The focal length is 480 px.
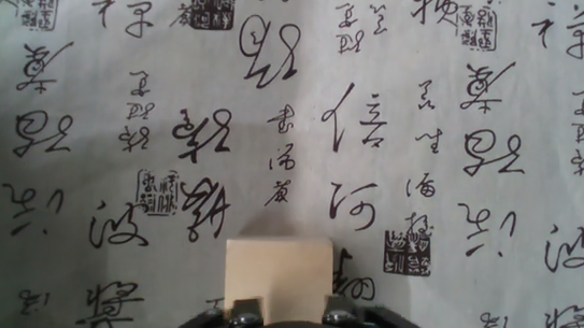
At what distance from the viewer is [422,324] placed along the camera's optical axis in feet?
1.06

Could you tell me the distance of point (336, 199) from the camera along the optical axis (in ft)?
1.08

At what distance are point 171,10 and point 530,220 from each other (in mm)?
287

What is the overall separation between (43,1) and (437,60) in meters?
0.28

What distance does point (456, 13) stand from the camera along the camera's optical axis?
1.122 feet

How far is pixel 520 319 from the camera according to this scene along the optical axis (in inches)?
12.68

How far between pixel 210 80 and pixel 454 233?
0.20 metres

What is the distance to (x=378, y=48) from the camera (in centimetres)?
33.9

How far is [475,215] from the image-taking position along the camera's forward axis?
0.33 metres

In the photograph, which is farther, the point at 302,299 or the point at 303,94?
the point at 303,94

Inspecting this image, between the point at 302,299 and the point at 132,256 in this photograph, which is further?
the point at 132,256

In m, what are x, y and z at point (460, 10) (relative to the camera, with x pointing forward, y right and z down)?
(0.342, 0.119, -0.108)

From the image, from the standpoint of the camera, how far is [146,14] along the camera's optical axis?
34.3cm

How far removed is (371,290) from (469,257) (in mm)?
70

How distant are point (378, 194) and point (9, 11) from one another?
285mm

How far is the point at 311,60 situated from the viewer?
339 millimetres

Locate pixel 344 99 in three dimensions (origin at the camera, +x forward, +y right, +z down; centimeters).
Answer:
(33.6, 3.6, -4.5)

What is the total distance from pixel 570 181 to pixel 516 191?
3.8 centimetres

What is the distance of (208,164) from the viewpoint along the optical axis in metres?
0.33

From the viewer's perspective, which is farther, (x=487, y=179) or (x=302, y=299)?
(x=487, y=179)

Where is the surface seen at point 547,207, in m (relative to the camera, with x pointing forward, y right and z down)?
(0.330, 0.175, 0.029)
